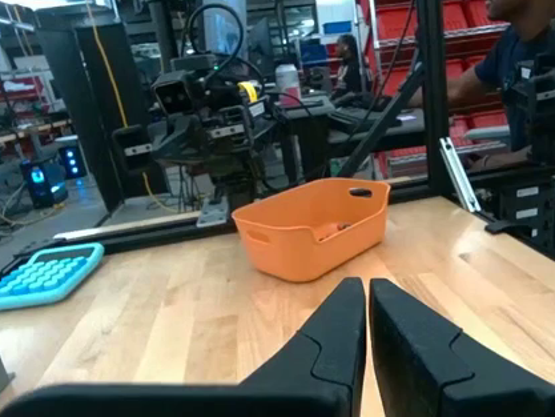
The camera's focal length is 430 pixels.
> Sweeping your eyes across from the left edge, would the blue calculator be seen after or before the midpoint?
before
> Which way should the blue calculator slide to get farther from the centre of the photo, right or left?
left
